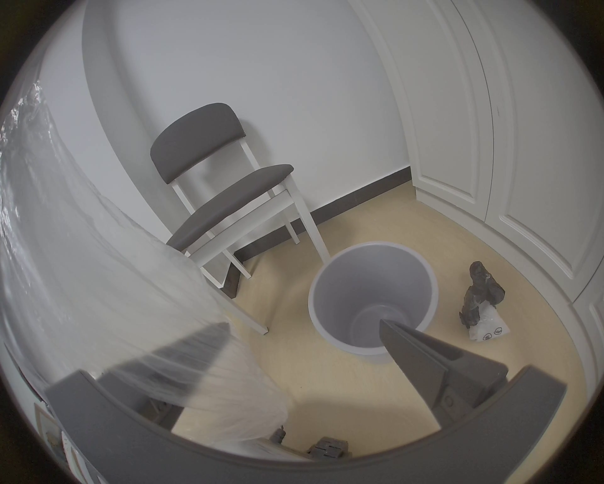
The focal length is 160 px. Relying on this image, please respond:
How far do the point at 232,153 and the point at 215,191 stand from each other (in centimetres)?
21.4

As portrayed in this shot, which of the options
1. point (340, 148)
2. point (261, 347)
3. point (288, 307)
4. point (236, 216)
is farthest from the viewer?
point (236, 216)

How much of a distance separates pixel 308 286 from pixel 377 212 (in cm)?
52.8

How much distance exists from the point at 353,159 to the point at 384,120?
28.6 cm

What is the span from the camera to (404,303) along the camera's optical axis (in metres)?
0.36

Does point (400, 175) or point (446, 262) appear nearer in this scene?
point (446, 262)

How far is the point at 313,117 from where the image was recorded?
2.141 feet

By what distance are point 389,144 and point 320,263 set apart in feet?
2.51

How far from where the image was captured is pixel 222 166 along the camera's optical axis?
70.9 cm

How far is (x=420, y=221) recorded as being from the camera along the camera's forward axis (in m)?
0.62

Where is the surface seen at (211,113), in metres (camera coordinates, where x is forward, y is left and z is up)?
(0.486, 0.356, 0.512)

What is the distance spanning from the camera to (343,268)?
36.8cm

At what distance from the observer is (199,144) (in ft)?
1.67

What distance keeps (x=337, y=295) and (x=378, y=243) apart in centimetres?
15.7

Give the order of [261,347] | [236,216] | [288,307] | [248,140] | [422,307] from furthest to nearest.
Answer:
1. [236,216]
2. [248,140]
3. [288,307]
4. [261,347]
5. [422,307]

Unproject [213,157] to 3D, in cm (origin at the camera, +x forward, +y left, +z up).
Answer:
(67.7, 43.0, 41.3)

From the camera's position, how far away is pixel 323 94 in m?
0.59

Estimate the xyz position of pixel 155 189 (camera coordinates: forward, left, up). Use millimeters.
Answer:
(528, 623, 227)

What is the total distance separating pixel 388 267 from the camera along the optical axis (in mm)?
343

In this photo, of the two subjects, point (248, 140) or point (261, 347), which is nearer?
point (261, 347)

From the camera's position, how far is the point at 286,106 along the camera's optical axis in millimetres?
609

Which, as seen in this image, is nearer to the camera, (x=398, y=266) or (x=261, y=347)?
(x=398, y=266)

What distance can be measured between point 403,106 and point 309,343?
0.92 meters
